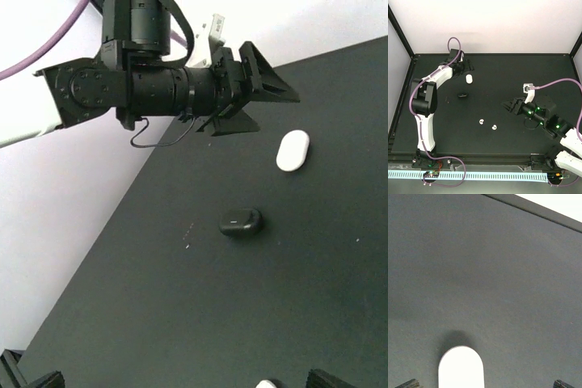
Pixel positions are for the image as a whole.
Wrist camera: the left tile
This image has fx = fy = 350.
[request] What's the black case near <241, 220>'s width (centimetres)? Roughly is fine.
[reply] about 4 centimetres
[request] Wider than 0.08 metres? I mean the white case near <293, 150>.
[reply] no
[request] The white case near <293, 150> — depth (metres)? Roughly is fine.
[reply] about 0.48 metres
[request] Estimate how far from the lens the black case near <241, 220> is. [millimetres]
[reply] about 458 millimetres
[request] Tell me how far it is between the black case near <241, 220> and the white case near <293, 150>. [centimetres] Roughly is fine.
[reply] about 13 centimetres
